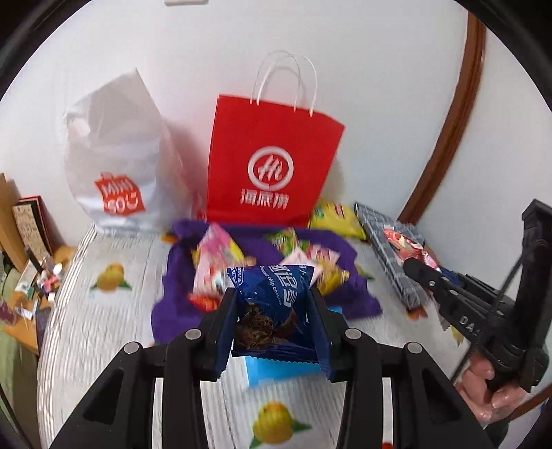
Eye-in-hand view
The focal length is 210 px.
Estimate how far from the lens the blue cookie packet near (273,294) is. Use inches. 4.6
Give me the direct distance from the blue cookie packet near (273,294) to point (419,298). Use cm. 44.2
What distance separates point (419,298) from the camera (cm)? 38.6
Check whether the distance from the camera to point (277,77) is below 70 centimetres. Yes.
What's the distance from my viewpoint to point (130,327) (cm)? 24.3
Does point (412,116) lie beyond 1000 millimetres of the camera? No.
